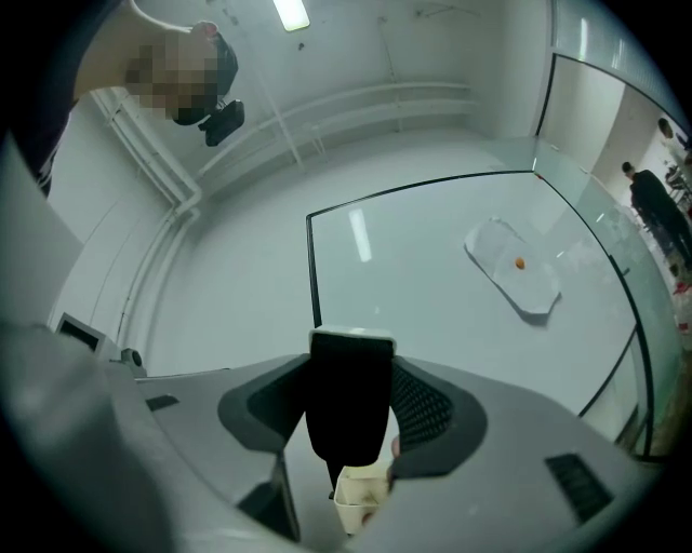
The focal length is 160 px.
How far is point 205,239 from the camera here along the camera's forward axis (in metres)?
1.447

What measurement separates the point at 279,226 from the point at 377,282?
3.436 ft

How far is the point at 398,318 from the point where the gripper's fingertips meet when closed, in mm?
270

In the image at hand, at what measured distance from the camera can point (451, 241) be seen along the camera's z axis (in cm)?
40.7

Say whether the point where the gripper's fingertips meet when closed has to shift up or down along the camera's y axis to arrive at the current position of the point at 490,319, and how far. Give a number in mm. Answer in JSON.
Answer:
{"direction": "down", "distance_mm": 42}

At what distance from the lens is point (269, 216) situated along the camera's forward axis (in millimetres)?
1270

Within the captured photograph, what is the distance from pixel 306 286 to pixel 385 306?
22.02 inches

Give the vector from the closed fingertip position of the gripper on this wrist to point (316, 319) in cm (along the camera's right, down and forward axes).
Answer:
(-7.6, 5.2, 28.4)

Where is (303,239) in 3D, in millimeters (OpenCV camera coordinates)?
(-301, -242, 1020)

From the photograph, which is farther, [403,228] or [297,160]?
[297,160]

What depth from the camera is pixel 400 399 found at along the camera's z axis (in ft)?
0.252

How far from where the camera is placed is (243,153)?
4.666 feet

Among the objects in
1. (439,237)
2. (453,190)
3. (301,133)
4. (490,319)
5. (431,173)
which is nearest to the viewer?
(490,319)

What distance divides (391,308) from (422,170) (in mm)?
1344

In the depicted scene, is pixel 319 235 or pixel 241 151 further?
pixel 241 151

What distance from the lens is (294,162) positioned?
5.893 feet

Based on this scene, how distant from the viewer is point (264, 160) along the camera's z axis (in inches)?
60.93

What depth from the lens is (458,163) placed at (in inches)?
43.95

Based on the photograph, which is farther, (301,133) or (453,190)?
(301,133)

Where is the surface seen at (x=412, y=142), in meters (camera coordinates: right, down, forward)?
(0.714, -1.541, 1.489)

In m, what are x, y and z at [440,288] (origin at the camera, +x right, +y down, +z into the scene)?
(0.213, 0.029, 0.355)

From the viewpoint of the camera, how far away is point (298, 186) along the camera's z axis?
142.5 centimetres

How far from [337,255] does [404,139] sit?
6.629ft

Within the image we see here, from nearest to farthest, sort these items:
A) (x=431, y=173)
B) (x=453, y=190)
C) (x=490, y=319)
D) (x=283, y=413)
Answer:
1. (x=283, y=413)
2. (x=490, y=319)
3. (x=453, y=190)
4. (x=431, y=173)

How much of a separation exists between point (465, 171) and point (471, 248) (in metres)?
1.226

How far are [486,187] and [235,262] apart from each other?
154.2 centimetres

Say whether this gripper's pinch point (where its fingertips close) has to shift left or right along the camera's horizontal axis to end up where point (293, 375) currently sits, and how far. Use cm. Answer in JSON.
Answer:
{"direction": "left", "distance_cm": 2.2}
